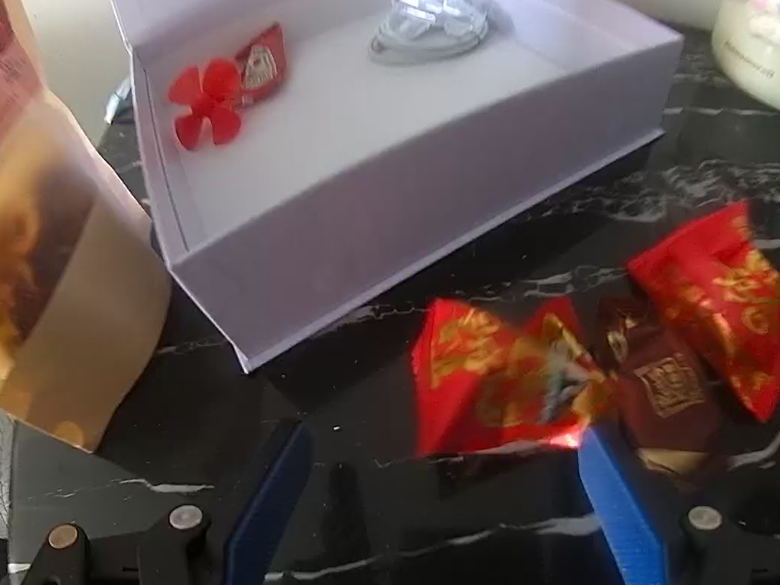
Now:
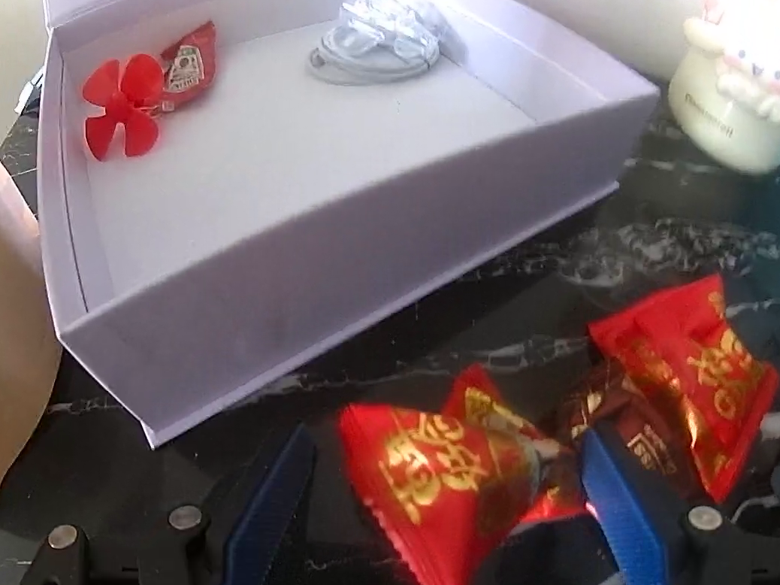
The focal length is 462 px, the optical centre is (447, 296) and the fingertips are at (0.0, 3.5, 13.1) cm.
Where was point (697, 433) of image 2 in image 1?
[732, 349]
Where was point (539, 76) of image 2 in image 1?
[578, 37]
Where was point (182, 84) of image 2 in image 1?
[258, 80]
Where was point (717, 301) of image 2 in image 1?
[742, 225]
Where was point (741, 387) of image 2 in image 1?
[771, 304]
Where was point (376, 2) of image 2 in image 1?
out of view
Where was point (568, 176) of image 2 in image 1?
[607, 122]
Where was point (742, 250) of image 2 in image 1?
out of view
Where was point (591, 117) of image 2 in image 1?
[618, 64]
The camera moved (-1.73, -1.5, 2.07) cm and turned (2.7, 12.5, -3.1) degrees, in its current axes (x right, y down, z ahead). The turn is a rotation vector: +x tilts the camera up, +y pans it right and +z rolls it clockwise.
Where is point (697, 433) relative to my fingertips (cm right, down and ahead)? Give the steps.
In image 1: (732, 349)
Lens distortion: large, but it has little effect on this depth
Without the rotation = (732, 349) rotated by (-2.7, -12.5, 3.1) degrees = (606, 376)
Disparity in x = 606 - 697 = -91 px
Pixels from centre = 606 - 447 = 159 px
Depth = (focal length * move right - pixels from centre * move ahead) / disparity = (462 * (-1.73) - 159 * 2.07) / (-91) = (-799.26 - 329.13) / (-91) = -1128.39 / (-91) = 12.4 cm
Right of the camera ≈ 7.8 cm
Down from the camera ≈ 4.2 cm
Offset = (right, down, depth) - fingertips = (7.8, 4.2, 12.4) - (0.0, 3.5, 13.1) = (7.8, 0.7, -0.7) cm
If I closed now, would that point be between the fingertips? no
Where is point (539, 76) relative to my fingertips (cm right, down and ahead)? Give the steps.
In image 1: (578, 37)
Lens distortion: too large to triangulate
Estimated depth ≈ 21.3 cm
Right of the camera ≈ 4.6 cm
Down from the camera ≈ -11.2 cm
Offset = (right, down, depth) - fingertips = (4.6, -11.2, 21.3) - (0.0, 3.5, 13.1) = (4.6, -14.7, 8.2) cm
If I closed now, would that point be between the fingertips? no
